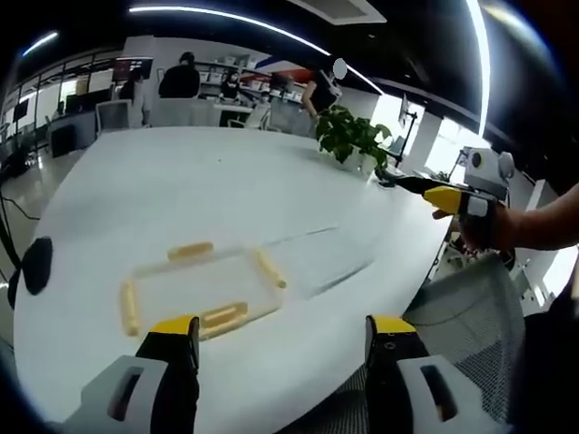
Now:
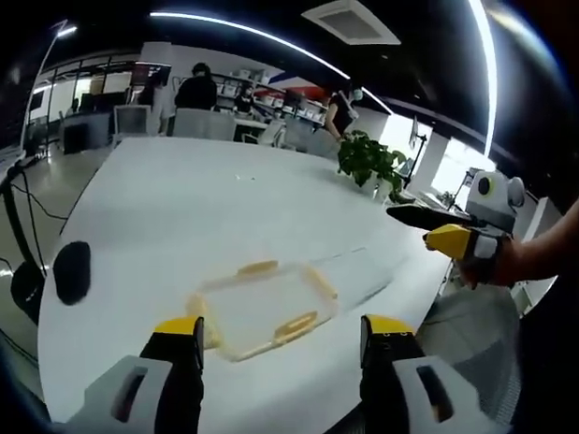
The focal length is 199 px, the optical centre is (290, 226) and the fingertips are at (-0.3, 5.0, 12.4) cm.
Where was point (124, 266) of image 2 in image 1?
[82, 256]
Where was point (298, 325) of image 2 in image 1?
[218, 317]
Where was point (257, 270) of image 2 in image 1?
[190, 254]
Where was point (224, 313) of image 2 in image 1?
[151, 301]
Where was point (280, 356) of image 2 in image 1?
[211, 351]
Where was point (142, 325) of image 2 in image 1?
[94, 313]
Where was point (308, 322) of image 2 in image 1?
[233, 314]
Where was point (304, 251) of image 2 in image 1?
[268, 231]
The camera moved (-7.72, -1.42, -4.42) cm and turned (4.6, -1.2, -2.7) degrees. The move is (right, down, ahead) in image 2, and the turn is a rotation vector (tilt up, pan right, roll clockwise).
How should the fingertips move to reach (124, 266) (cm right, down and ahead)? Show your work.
Match in image 1: (82, 256)
Lens distortion: too large to triangulate
Depth ≈ 20.4 cm
Right of the camera ≈ -23.4 cm
Down from the camera ≈ 5.6 cm
From the fingertips = (right, down, depth) - fingertips = (-23.4, 5.6, 20.4) - (-0.3, 5.0, 12.4) = (-23.1, 0.6, 8.0) cm
Would the fingertips close on that exact spot? no
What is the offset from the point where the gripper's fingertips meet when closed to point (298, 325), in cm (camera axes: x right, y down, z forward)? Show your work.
Match in image 1: (218, 317)
Lens distortion: too large to triangulate
Depth ≈ 20.2 cm
Right of the camera ≈ 0.9 cm
Down from the camera ≈ 11.0 cm
From the fingertips = (right, down, depth) - fingertips = (0.9, 11.0, 20.2) - (-0.3, 5.0, 12.4) = (1.2, 6.0, 7.8) cm
Would the fingertips close on that exact spot? no
